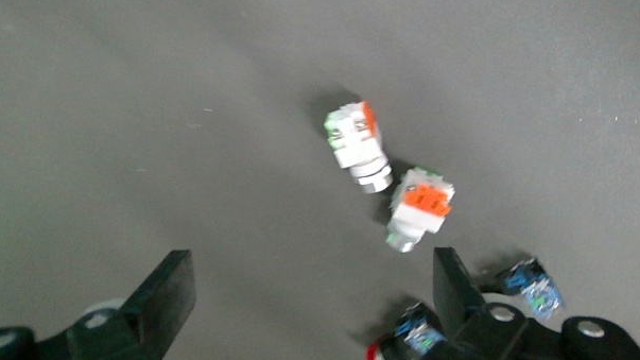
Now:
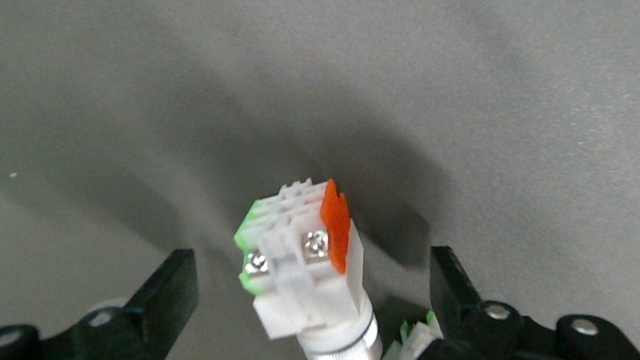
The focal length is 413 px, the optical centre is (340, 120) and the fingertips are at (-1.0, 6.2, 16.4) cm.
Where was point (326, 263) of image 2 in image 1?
[366, 131]
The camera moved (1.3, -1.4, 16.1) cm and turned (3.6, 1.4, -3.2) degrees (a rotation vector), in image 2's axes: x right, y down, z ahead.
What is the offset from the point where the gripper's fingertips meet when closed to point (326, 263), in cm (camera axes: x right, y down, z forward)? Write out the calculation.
Match in image 1: (366, 131)
Lens distortion: small
With the camera's turn undone = (366, 131) rotated by (-3.6, -1.4, 3.2) degrees = (355, 158)
Shift in y = 158 - 263 = -105 px
Pixels from centre = 158 - 120 = 38 px
Depth = (focal length * move down - pixels from centre * move ahead) / shift = (413 * (-1.4) - 38 * 16.1) / (-105) = (-578.2 - 611.8) / (-105) = -1190 / (-105) = 11.3 cm
Right of the camera = (x - centre x) * depth / focal length = (326 - 340) * 11.3 / 413 = -0.4 cm
Down from the camera = (y - centre y) * depth / focal length = (263 - 120) * 11.3 / 413 = 3.9 cm
From the fingertips = (right, down, depth) - fingertips = (-0.4, 3.9, 11.3) - (-1.0, 6.2, 16.4) = (0.6, -2.3, -5.1) cm
Is that point where the fingertips would close? no
